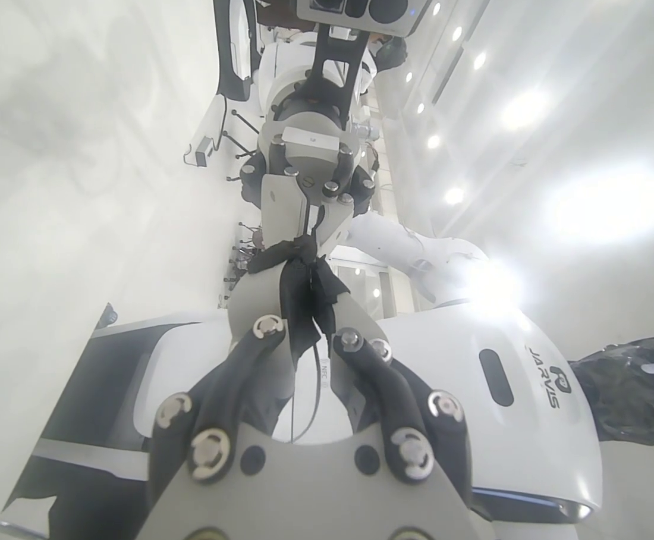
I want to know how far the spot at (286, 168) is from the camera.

15.0 cm

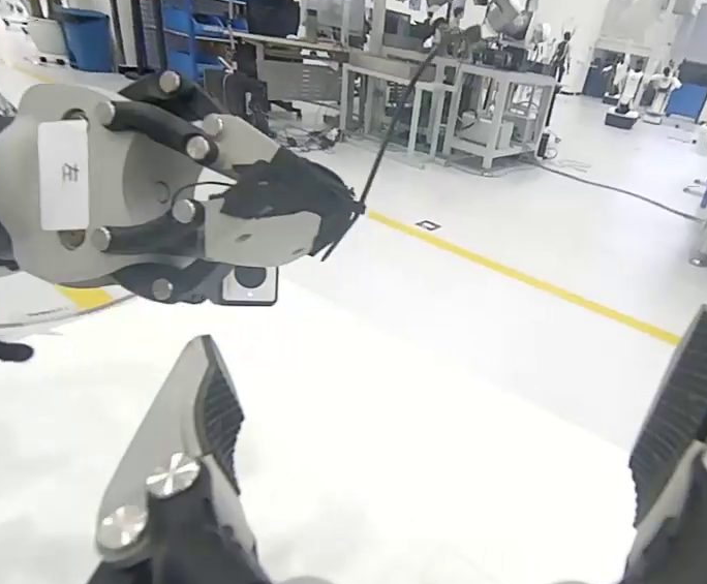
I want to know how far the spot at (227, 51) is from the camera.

451.5 cm

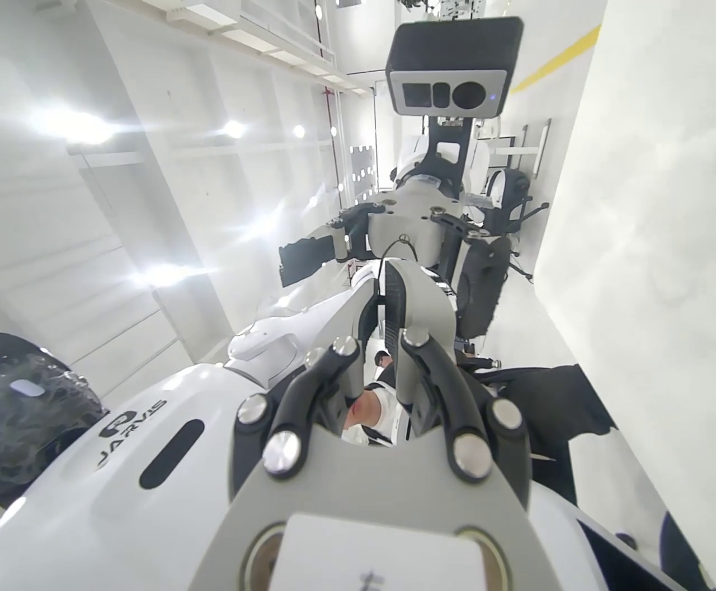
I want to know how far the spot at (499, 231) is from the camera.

252.9 cm

